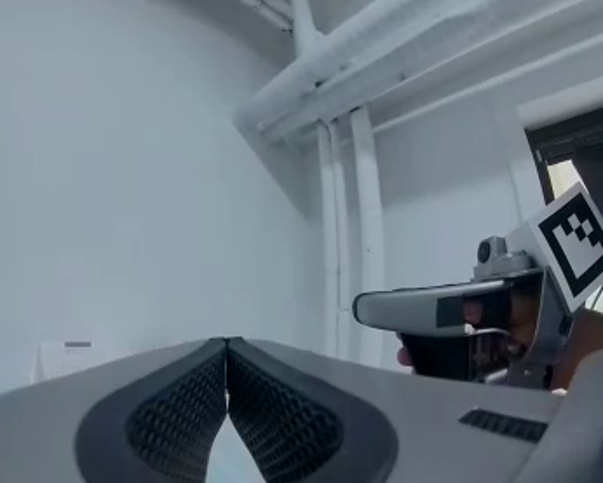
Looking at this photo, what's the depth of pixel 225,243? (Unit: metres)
1.130 metres

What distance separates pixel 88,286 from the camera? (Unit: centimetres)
68.5 centimetres

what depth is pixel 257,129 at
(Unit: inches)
53.3 inches

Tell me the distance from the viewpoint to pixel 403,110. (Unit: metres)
1.191 metres

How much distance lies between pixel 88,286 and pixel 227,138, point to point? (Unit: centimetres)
91.8 centimetres

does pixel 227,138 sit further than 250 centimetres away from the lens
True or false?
false

